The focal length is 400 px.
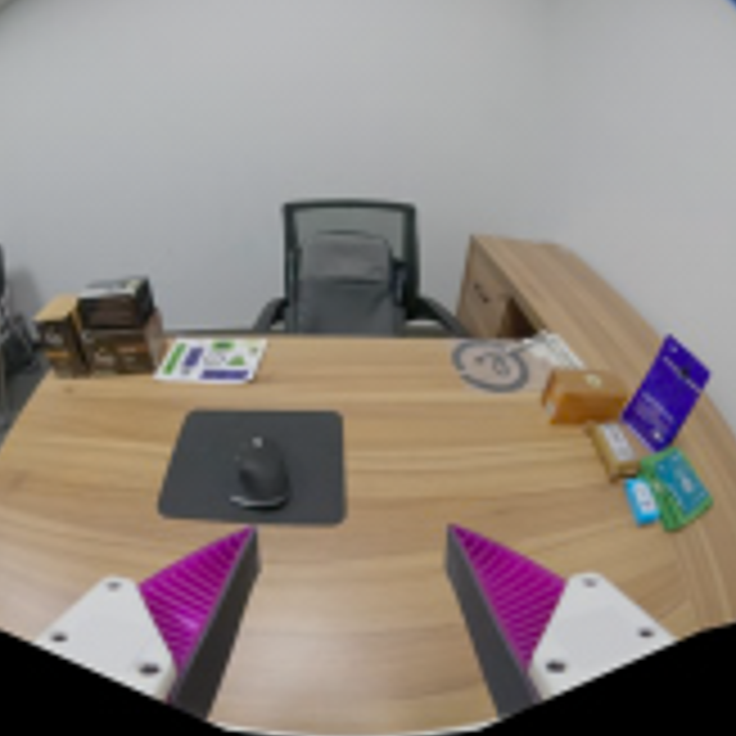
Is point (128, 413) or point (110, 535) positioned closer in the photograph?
point (110, 535)

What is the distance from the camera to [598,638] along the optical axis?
0.065 metres

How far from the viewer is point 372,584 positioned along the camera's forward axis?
40.8 centimetres

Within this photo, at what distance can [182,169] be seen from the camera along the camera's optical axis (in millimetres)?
1520

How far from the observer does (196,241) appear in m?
1.748

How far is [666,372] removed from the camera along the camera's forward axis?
564mm

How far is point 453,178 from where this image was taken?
167.1cm

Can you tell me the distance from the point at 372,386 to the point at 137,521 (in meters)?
0.443

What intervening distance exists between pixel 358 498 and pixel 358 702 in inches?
10.60

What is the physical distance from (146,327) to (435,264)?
155.9cm

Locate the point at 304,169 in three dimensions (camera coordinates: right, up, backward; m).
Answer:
(-0.275, 0.897, -1.604)

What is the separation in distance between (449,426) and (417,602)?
299mm

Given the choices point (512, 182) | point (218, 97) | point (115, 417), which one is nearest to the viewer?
point (115, 417)

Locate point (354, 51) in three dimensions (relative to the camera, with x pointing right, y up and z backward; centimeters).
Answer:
(-4.0, 136.0, -127.6)

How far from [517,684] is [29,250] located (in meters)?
2.608

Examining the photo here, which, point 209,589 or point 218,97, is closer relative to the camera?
point 209,589

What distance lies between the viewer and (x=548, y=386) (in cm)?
65.7

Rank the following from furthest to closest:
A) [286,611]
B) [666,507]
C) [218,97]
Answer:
[218,97] > [666,507] > [286,611]

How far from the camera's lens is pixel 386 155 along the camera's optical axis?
1594mm

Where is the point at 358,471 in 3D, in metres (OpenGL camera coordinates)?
(-0.012, -0.145, -0.541)

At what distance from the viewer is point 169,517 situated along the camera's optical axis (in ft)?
1.462

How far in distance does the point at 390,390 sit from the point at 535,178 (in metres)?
1.596

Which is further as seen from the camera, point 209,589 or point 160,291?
point 160,291
